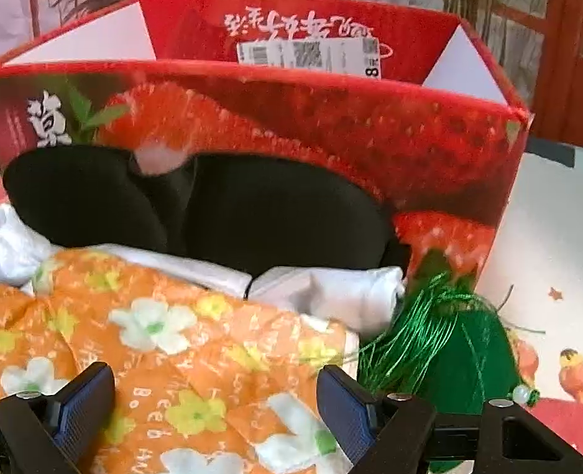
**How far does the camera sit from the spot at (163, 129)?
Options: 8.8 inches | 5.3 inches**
8.8 inches

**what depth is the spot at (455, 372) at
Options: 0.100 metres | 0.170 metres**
0.170 metres

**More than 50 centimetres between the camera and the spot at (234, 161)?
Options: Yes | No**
No

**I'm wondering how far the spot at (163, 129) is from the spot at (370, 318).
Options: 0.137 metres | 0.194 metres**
0.137 metres

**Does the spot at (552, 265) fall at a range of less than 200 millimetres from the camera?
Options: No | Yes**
No

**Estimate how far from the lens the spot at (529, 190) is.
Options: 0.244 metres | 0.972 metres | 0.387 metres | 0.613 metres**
0.387 metres

